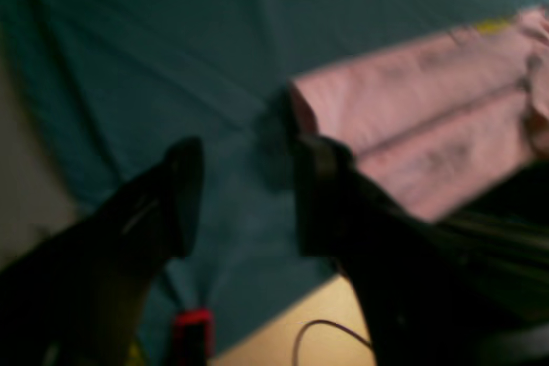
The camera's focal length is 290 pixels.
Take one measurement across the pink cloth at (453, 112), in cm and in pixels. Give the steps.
True size ≈ 19.8 cm
Opposite edges: (432, 37), (477, 195)
Apparent size = √((477 − 432)² + (195 − 37)²) = 164 px
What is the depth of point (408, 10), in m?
0.288
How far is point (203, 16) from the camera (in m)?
0.215
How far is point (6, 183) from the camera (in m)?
0.179
